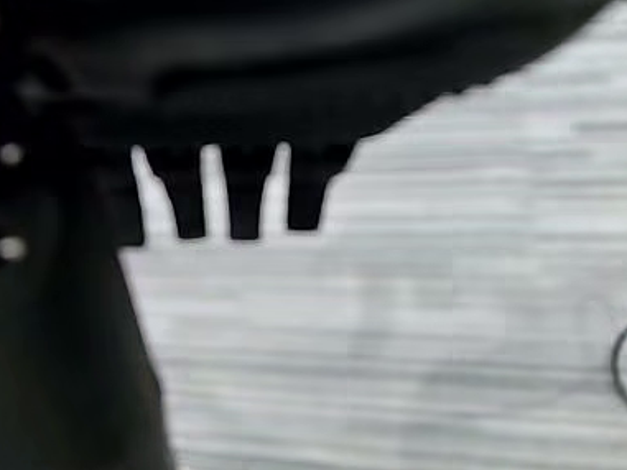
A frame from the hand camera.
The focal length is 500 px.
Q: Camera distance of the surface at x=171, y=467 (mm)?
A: It's about 83 mm away.
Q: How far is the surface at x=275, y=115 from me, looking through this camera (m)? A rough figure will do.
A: Close to 0.06 m.
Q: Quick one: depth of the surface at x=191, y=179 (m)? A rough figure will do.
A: 0.11 m from the camera.
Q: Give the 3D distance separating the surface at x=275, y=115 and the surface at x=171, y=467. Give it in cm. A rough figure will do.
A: Close to 6 cm.
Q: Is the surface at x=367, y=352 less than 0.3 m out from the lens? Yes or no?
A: no
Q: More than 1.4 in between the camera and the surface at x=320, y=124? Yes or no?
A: yes
